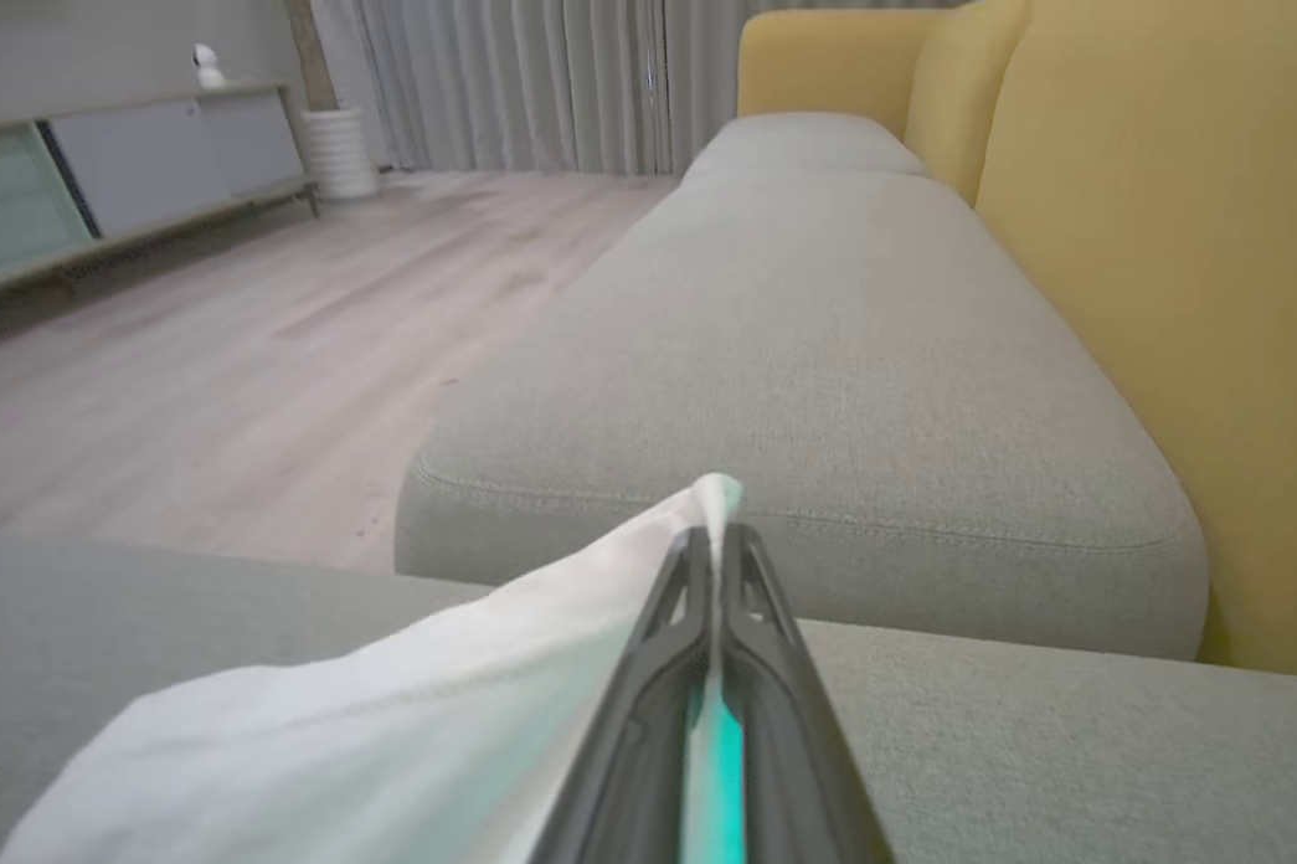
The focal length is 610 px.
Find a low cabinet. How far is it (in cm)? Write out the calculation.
Position in the image: (63, 188)
Edges: (75, 111), (113, 248)
Apparent size = √((113 − 75)² + (248 − 111)²) = 142 px
Real size ≈ 36.5 cm
Depth = focal length × real size ÷ apparent size = 610 × 36.5 ÷ 142 = 156.8 cm
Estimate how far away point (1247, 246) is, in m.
0.409
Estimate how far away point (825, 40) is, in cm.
206.0
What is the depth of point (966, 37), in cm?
131.4
